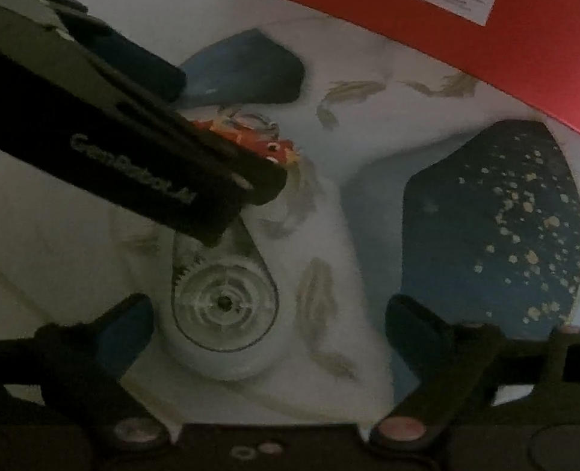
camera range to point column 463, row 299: 18.0 centimetres.
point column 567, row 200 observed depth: 21.0 centimetres.
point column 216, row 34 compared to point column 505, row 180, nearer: Point column 505, row 180.
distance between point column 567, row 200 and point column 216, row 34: 23.0 centimetres.
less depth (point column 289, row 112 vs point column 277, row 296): Point column 277, row 296.
